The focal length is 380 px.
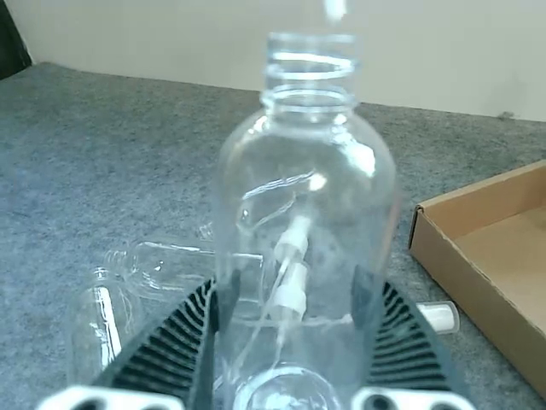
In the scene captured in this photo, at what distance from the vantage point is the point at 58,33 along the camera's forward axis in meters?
0.613

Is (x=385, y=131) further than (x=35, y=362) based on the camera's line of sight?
Yes

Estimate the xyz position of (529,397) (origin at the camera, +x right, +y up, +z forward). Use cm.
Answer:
(12.4, -9.7, 19.3)

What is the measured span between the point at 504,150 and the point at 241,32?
0.328m

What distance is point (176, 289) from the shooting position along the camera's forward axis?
10.40 inches

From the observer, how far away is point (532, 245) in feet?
0.879

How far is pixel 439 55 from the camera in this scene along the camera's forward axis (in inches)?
15.83

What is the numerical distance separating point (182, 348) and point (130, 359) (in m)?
0.013

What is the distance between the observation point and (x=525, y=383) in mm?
198

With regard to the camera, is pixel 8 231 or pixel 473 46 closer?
pixel 8 231

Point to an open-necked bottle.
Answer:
(307,197)

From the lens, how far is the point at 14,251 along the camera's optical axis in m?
0.309

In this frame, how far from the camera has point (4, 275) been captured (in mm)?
289

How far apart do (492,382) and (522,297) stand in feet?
0.205

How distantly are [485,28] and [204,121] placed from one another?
31.0 centimetres

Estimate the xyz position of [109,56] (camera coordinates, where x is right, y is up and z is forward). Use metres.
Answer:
(-0.270, 0.230, 0.599)

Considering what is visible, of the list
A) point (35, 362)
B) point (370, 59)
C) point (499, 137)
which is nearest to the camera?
point (35, 362)

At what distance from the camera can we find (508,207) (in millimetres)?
281
